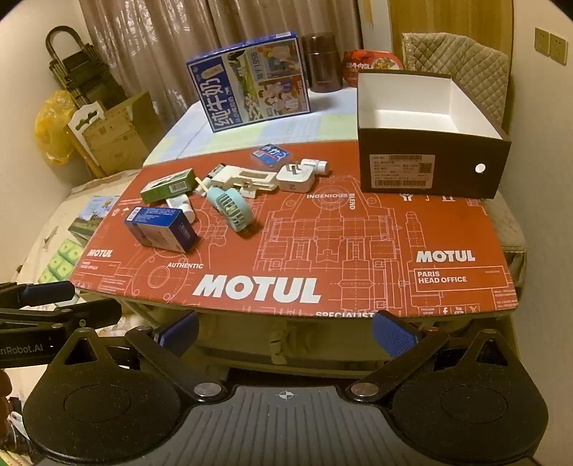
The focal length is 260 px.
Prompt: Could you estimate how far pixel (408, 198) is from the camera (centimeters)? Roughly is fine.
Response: I'd estimate 39 cm.

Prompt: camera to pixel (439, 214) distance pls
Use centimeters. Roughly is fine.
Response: The camera is 36 cm from pixel (439, 214).

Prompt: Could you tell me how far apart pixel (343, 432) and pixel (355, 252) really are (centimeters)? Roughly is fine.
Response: They're about 32 cm apart.

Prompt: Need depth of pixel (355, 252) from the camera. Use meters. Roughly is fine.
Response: That's 0.35 m.

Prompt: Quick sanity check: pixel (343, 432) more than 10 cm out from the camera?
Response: No

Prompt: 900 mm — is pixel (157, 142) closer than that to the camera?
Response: No

